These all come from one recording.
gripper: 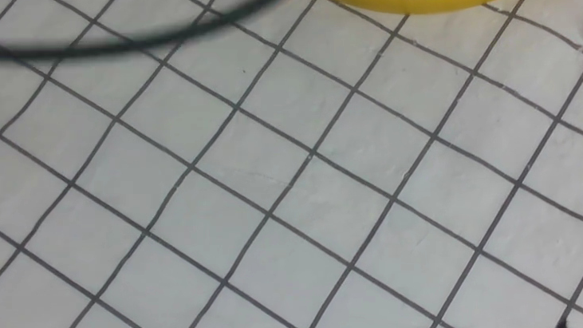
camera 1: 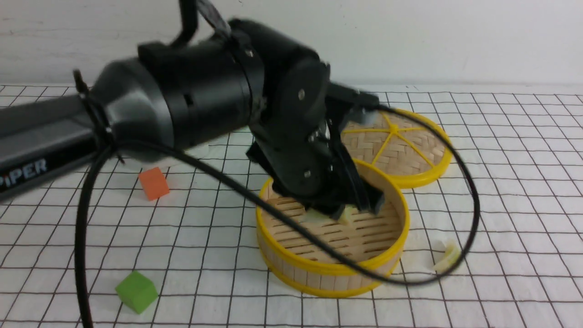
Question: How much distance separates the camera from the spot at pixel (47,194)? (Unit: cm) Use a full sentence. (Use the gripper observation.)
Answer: Measured from the camera, the spot at pixel (47,194) is 38.6 centimeters away.

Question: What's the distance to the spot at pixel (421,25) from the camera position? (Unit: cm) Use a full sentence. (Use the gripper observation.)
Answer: The range from the camera to the spot at pixel (421,25) is 39.2 centimeters.

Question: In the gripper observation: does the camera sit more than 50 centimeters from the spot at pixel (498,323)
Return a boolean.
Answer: false

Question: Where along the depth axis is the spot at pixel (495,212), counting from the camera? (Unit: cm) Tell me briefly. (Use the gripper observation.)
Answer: The depth at the spot at pixel (495,212) is 35.2 centimeters.

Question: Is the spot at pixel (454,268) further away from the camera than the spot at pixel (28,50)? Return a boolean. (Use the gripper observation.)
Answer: false

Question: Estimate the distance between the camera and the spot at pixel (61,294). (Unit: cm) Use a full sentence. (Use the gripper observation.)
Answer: Along the camera's viewing axis, the spot at pixel (61,294) is 36.4 centimeters out.

